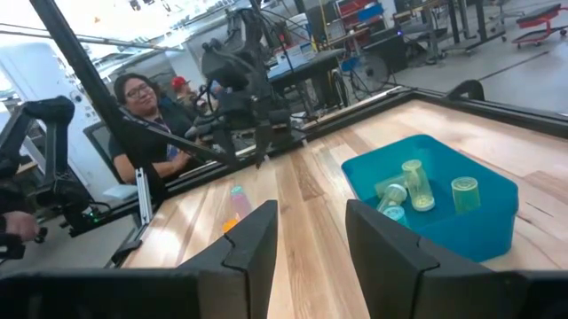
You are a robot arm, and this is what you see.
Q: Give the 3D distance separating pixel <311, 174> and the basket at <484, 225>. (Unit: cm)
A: about 35.1 cm
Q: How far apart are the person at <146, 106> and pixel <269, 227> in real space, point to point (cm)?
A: about 176.8 cm
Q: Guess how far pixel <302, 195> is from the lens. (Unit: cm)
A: about 51.3 cm
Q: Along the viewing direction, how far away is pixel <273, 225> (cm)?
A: about 8.8 cm
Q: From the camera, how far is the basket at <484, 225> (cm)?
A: about 24.9 cm
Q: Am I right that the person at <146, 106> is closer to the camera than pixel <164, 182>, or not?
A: no
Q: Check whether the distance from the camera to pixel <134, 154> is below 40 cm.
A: no
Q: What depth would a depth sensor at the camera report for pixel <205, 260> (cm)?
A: about 6.2 cm
